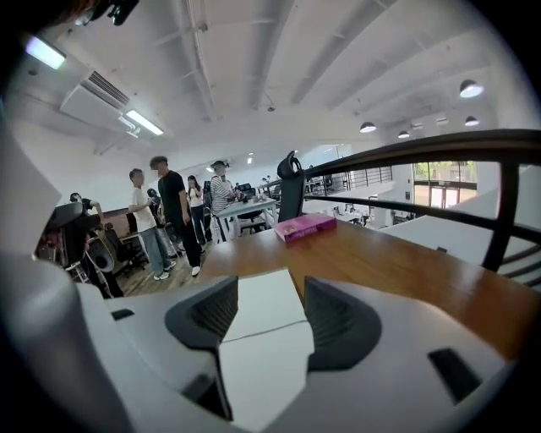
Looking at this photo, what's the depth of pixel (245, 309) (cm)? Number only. 19.8
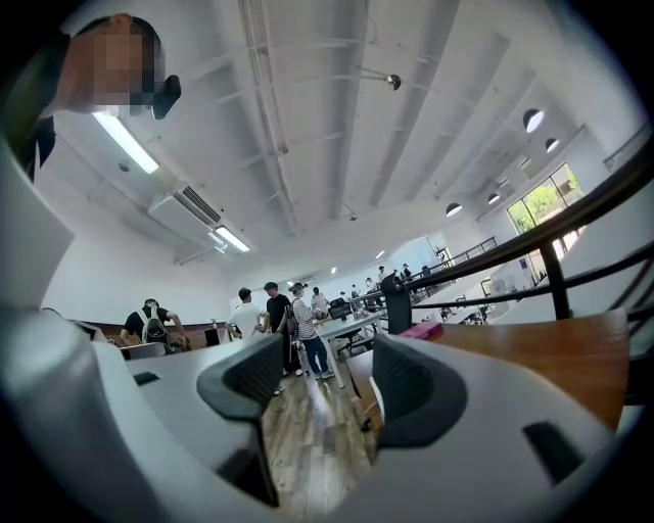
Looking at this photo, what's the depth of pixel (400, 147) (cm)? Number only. 278.5
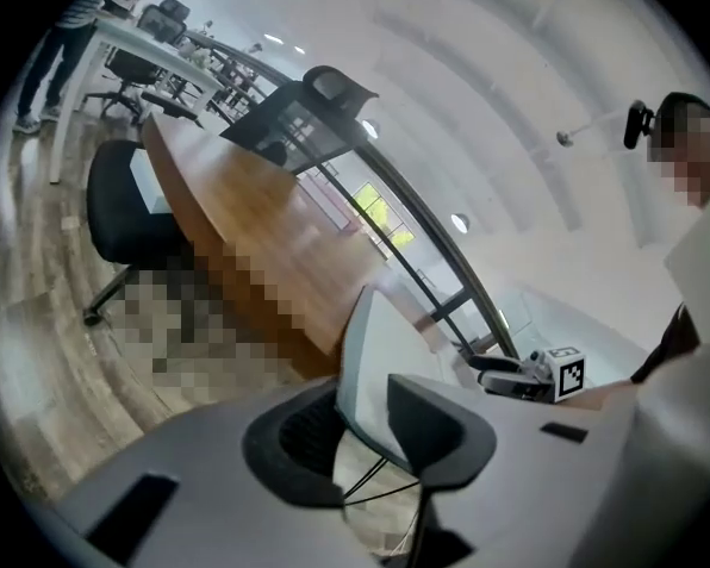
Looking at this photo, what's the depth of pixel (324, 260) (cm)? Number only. 20.2
